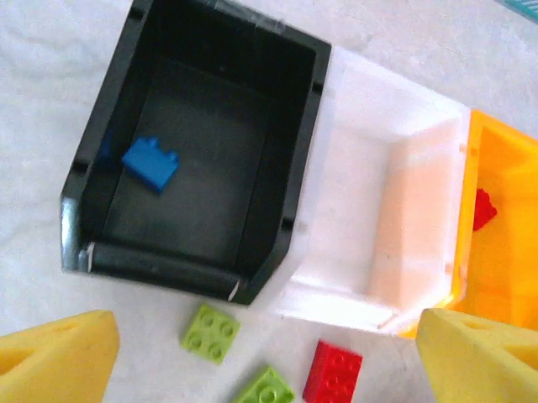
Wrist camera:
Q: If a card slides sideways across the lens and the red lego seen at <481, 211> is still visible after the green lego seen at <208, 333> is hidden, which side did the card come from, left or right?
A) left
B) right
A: A
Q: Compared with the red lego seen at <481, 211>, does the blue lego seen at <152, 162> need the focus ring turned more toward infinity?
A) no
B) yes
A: A
